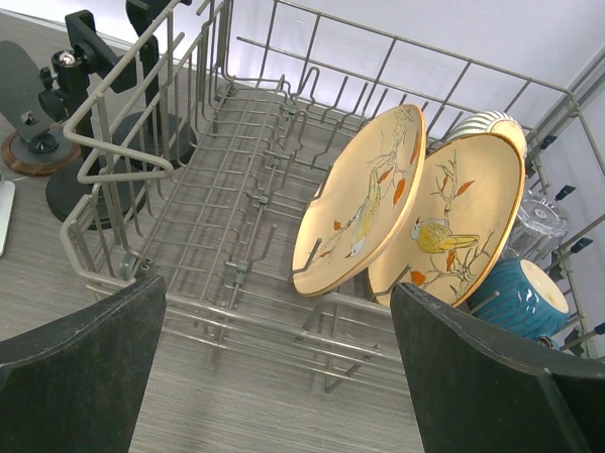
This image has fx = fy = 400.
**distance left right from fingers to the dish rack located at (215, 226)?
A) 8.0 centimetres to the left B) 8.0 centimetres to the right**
A

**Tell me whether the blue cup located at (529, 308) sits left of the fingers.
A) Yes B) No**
B

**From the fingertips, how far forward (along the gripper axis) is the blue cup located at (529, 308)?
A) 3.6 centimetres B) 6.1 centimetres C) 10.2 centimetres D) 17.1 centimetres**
C

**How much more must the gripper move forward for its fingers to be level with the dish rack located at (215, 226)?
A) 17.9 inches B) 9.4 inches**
B

